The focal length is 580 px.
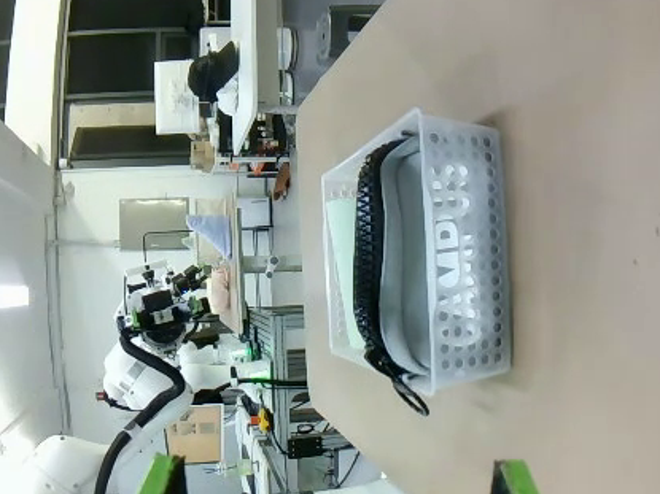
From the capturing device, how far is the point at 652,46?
285mm

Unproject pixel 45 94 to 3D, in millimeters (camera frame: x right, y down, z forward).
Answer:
(-2514, -1418, 4660)

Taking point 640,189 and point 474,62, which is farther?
point 474,62

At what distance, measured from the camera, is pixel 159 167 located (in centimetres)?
547.2

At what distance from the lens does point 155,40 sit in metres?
5.07

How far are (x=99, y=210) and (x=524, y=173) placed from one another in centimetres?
548.9

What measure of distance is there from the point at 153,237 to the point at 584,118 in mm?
5493

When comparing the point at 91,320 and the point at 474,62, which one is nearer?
the point at 474,62

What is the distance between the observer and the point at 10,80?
4.55 meters

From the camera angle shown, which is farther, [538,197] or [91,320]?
[91,320]

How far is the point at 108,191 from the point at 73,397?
6.990 ft

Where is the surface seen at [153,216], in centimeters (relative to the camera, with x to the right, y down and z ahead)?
(-172.2, -31.4, 550.5)

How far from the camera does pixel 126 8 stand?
4.94 m

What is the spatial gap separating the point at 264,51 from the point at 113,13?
354.0 cm

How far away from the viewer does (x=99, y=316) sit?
5.41m

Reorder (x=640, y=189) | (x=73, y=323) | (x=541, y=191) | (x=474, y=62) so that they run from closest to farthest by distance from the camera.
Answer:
(x=640, y=189) → (x=541, y=191) → (x=474, y=62) → (x=73, y=323)

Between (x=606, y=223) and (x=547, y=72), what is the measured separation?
0.12 meters

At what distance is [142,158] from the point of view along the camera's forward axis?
5415 mm

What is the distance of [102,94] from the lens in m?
5.05

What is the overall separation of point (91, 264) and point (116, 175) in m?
0.92

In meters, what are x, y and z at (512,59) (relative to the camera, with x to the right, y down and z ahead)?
(0.155, -0.160, 0.458)

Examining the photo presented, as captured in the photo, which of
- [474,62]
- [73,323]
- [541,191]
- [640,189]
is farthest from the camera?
[73,323]

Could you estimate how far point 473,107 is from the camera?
54.2cm
